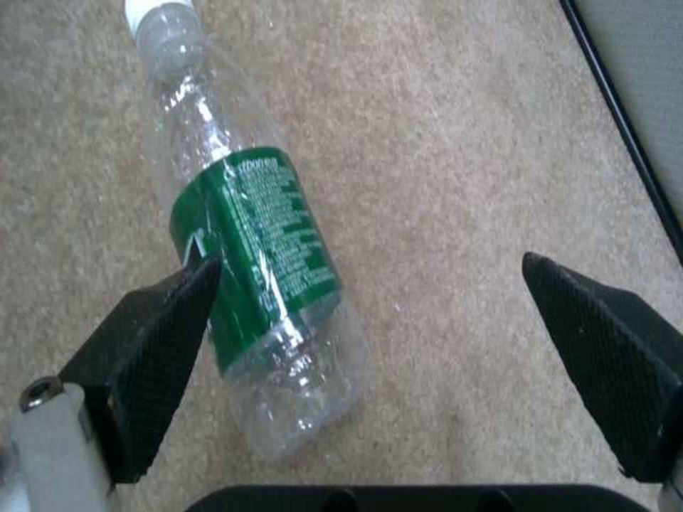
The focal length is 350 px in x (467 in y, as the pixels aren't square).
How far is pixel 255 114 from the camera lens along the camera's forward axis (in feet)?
0.518

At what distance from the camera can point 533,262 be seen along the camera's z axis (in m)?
0.114

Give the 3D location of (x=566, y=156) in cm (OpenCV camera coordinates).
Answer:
(23.3, -7.8, 35.9)

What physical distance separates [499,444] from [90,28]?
1.071ft

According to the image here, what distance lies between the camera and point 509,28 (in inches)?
14.90

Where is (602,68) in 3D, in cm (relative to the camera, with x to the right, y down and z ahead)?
(32.8, -17.9, 43.4)

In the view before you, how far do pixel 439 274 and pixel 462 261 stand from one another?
0.026 metres

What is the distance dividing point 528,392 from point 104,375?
0.282 meters

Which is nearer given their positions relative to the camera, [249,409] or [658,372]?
[658,372]

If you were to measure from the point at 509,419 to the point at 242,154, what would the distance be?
23.0 centimetres

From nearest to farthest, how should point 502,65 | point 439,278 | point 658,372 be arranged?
1. point 658,372
2. point 439,278
3. point 502,65

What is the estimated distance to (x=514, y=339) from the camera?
270 millimetres

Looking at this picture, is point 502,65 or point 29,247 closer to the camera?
point 29,247

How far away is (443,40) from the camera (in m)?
0.323

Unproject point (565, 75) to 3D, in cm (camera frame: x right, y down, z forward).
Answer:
(26.1, -15.9, 40.3)

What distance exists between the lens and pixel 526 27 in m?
0.395

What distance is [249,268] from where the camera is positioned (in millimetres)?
133

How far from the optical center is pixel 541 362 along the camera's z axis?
278 mm

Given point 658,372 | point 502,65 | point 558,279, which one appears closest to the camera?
point 658,372

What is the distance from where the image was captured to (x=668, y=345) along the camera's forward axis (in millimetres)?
75

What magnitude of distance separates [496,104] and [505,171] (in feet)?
0.180

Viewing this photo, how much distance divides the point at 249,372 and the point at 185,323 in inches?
1.93

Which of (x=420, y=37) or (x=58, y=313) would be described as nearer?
(x=58, y=313)
